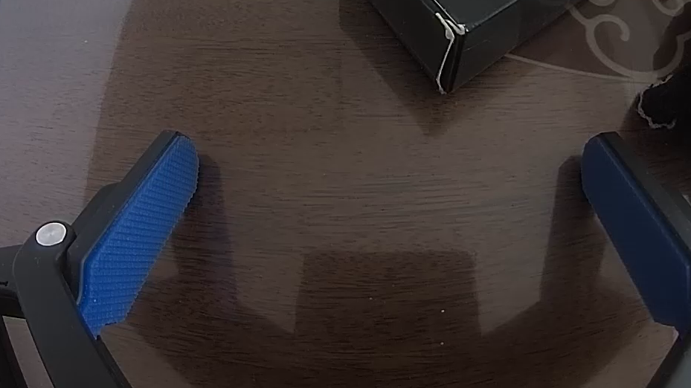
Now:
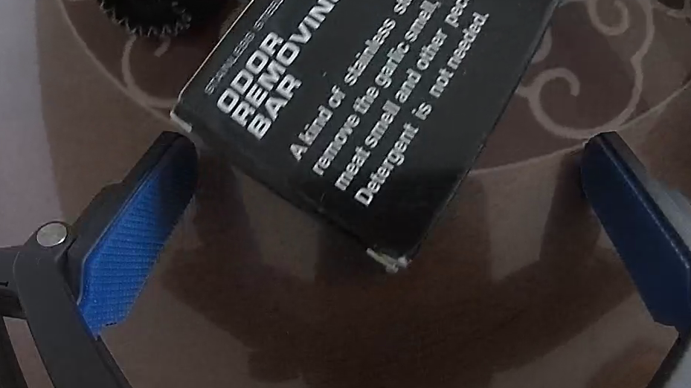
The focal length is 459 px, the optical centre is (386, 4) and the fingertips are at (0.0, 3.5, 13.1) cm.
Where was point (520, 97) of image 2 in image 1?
[580, 24]
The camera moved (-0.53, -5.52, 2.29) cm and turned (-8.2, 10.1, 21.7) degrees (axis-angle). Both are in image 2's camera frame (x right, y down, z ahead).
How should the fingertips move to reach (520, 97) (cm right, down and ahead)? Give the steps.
Same point in image 1: (580, 24)
Lens distortion: small
Corrected for the turn = (580, 24) rotated by (8.2, -10.1, -21.7) degrees = (476, -95)
Shift in y = -95 - 97 = -192 px
Pixels from centre = -95 - 4 = -99 px
Depth = (focal length × move down - pixels from centre × move ahead) / shift = (459 × (-5.52) - (-99) × 2.29) / (-192) = (-2533.68 - (-226.71)) / (-192) = -2306.97 / (-192) = 12.0 cm
Right of the camera ≈ 3.7 cm
Down from the camera ≈ 2.6 cm
Offset = (right, down, depth) - fingertips = (3.7, 2.6, 12.0) - (0.0, 3.5, 13.1) = (3.7, -0.9, -1.1) cm
Between the fingers? maybe
